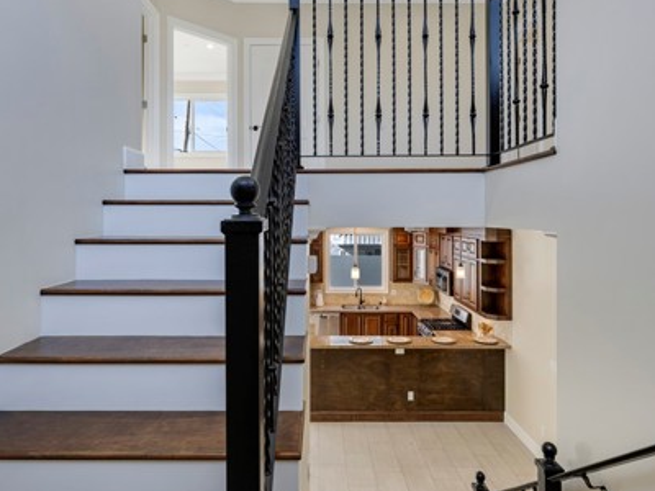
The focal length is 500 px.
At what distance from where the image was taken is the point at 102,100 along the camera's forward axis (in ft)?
8.40

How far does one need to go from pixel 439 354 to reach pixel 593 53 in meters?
4.53

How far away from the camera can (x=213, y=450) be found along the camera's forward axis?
1.36 meters

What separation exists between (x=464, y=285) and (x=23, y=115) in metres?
5.80

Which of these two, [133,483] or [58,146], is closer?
[133,483]

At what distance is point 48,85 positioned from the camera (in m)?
1.97

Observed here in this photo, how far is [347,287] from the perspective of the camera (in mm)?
9015

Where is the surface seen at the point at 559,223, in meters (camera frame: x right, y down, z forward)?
(1.04, -0.10, 2.29)

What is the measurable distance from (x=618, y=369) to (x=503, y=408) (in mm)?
4465

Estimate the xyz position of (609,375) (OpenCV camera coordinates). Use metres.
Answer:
(1.06, 0.49, 1.96)

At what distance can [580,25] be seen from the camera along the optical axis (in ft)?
6.81

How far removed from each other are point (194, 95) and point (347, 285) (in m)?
4.34

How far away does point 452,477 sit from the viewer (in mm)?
4775

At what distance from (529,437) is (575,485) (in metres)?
3.41

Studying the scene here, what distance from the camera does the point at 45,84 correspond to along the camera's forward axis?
6.39 ft

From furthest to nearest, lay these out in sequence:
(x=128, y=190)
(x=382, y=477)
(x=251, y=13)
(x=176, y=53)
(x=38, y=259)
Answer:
(x=176, y=53) > (x=251, y=13) > (x=382, y=477) > (x=128, y=190) > (x=38, y=259)

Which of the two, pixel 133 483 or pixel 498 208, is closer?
pixel 133 483

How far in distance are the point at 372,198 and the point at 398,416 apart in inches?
145

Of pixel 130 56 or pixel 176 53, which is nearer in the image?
pixel 130 56

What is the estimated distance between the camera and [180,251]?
7.17 feet

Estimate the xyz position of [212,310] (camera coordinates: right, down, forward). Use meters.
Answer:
(-0.43, 0.24, 1.88)

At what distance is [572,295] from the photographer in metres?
2.24

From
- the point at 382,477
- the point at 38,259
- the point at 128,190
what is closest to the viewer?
the point at 38,259
